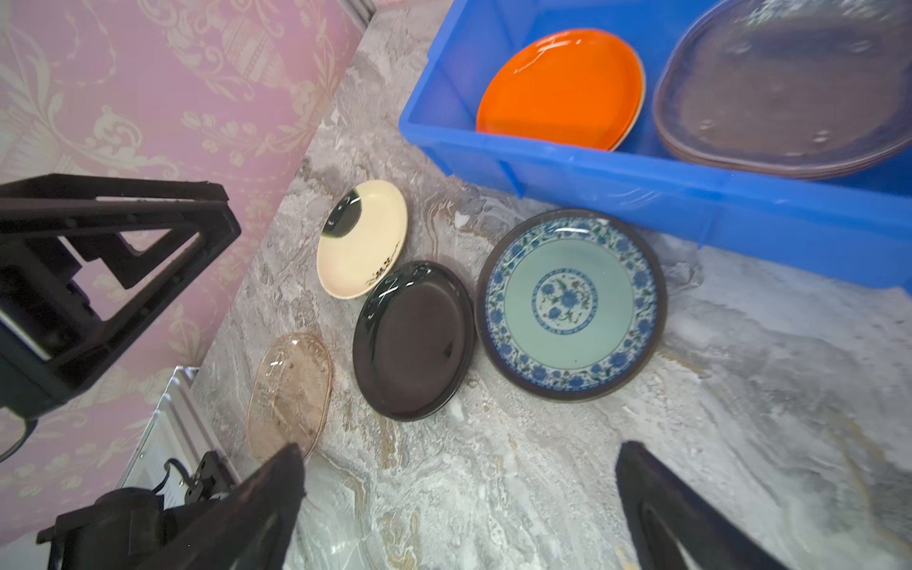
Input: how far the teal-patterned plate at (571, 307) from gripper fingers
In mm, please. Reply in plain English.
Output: 202 mm, roughly.
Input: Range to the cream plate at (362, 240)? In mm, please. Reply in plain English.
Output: The camera is 424 mm from the cream plate at (362, 240).
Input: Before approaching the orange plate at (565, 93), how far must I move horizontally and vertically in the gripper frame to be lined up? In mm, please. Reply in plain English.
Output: The sideways and vertical offset from the gripper's axis to the orange plate at (565, 93) is 104 mm right and 100 mm up.
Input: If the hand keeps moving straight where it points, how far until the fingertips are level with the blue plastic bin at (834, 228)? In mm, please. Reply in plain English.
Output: Roughly 87 mm.
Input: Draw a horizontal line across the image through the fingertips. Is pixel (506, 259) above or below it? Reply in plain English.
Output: Pixel (506, 259) appears above the fingertips in the image.
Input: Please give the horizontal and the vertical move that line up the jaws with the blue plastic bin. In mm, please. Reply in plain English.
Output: Adjust 182 mm right and 39 mm up.
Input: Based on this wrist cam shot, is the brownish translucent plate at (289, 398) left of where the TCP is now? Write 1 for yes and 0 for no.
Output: 1
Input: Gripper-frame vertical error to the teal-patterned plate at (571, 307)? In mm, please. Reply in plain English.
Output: In the tool frame, the vertical correction needed to align with the teal-patterned plate at (571, 307) is 53 mm down.
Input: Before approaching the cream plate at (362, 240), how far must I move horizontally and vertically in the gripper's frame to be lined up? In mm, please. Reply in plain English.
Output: In the gripper's frame, pointing the fingers straight at the cream plate at (362, 240) calls for a shift of 127 mm left and 58 mm down.
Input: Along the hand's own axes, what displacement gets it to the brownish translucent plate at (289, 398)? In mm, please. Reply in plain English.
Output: The fingertips will meet the brownish translucent plate at (289, 398) after a gripper-frame move of 216 mm left, 223 mm down and 239 mm forward.
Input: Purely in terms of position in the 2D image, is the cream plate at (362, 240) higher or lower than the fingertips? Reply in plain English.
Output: The cream plate at (362, 240) is higher in the 2D image.
